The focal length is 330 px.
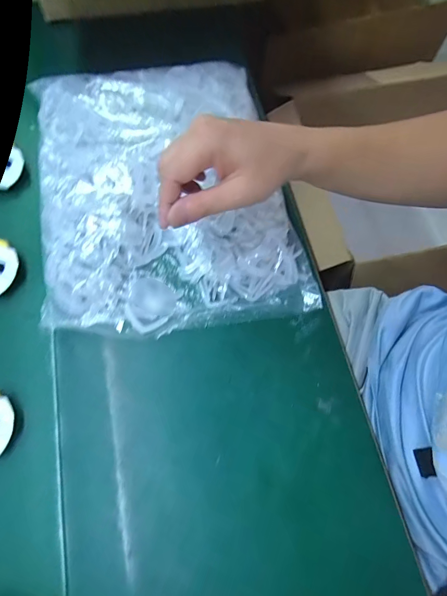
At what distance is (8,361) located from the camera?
2.008 ft

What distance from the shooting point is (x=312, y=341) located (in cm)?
36.1

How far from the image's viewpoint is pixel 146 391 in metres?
0.338

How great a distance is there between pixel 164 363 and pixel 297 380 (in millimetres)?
139

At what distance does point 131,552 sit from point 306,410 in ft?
0.654

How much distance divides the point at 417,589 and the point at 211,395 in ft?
0.769

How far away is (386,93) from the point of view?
65.2 cm

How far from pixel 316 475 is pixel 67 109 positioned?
50.9cm

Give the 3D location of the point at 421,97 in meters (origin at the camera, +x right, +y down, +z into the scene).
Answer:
(0.401, -0.406, 0.677)

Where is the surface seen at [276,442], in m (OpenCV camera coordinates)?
(0.052, 0.140, 0.326)

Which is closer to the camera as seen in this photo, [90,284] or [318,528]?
[318,528]

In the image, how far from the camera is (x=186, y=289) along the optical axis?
1.236 feet

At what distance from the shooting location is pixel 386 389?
14.85 inches

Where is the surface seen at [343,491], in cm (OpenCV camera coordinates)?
(11.2, 18.1, 31.2)

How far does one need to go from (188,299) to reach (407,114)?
66.5 cm

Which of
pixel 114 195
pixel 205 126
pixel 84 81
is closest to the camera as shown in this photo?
pixel 205 126

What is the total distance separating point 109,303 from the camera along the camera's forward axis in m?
0.359

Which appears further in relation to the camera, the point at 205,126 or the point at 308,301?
the point at 308,301

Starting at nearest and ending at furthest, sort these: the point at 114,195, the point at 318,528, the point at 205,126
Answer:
the point at 205,126 → the point at 318,528 → the point at 114,195

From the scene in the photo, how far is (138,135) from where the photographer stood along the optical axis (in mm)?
400

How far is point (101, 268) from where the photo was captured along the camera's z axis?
369 millimetres

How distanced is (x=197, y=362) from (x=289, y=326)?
0.351 feet

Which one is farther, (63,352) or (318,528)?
(63,352)
